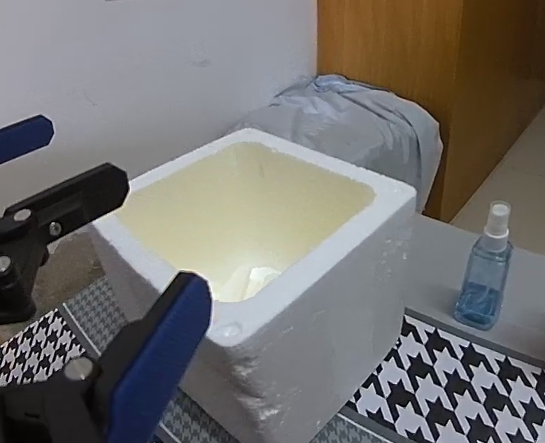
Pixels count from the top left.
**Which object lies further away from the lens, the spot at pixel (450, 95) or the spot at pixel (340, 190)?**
The spot at pixel (450, 95)

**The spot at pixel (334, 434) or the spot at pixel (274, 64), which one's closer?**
The spot at pixel (334, 434)

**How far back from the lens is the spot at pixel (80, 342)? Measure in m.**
~0.403 m

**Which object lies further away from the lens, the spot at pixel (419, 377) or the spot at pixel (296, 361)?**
The spot at pixel (419, 377)

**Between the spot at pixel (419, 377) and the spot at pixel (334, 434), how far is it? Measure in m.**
~0.089 m

